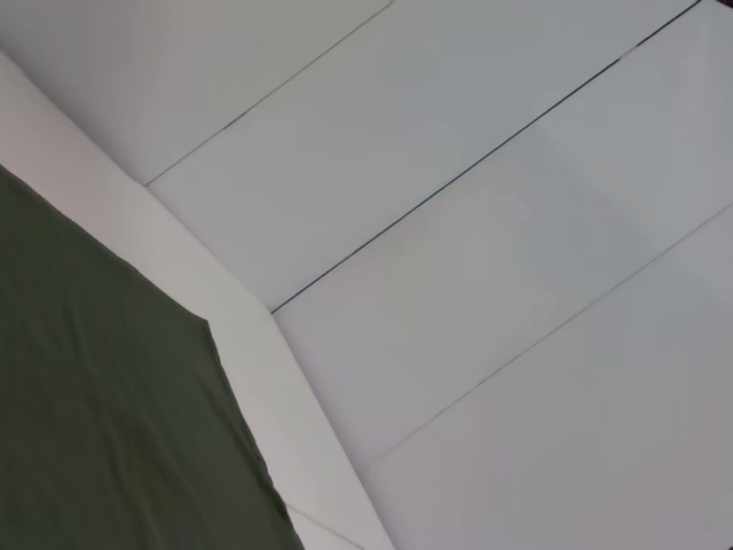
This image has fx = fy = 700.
> The point at (456, 337) and the shirt located at (104, 401): which one is nearer to the camera?
the shirt located at (104, 401)
> The point at (28, 382) and the point at (333, 442): which one is nearer to the camera?
the point at (28, 382)
> The point at (69, 450) and the point at (204, 449): which one is nearer to the camera?
the point at (69, 450)
> Quick one: depth of the point at (456, 405) in centimeters? Round it.
approx. 114 centimeters
> depth from camera for the point at (657, 224)
Report lengths in centimeters. Round it.
approx. 117 centimeters
